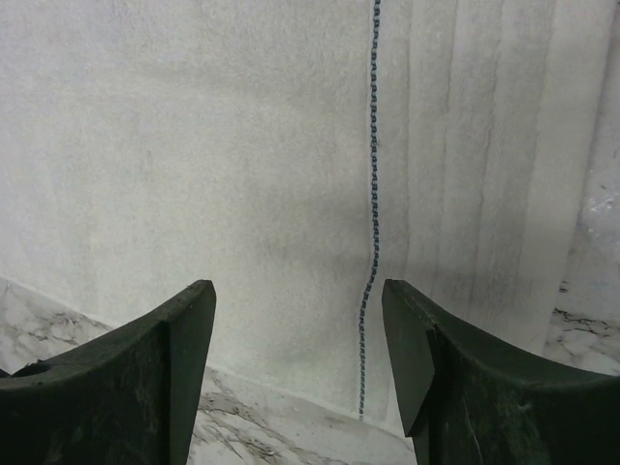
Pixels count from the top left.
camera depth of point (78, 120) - 25.0 centimetres
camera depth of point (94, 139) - 24.7 centimetres
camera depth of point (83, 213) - 27.5 centimetres
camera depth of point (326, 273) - 19.2 centimetres
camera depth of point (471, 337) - 9.0 centimetres
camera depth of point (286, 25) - 16.8 centimetres
